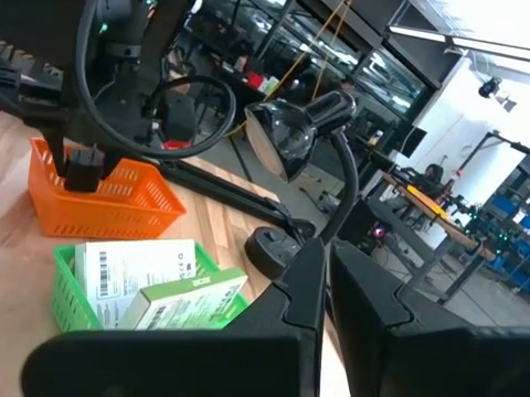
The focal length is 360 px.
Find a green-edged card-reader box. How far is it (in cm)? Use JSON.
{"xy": [177, 304], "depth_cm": 27.9}
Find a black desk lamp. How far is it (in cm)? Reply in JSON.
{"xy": [287, 126], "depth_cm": 51.6}
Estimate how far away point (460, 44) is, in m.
3.426
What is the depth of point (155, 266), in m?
0.335
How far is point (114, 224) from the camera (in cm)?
40.0
